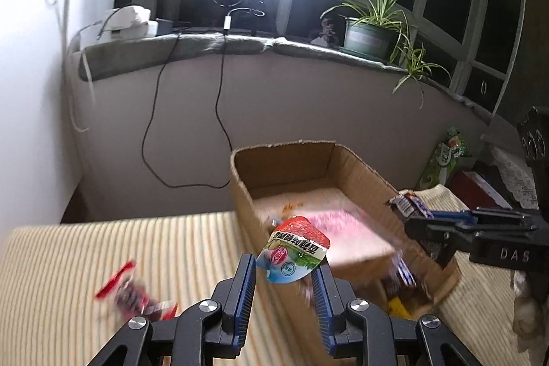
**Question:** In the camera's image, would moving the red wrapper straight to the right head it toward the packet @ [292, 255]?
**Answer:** yes

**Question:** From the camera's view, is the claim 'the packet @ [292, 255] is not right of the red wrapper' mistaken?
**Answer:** yes

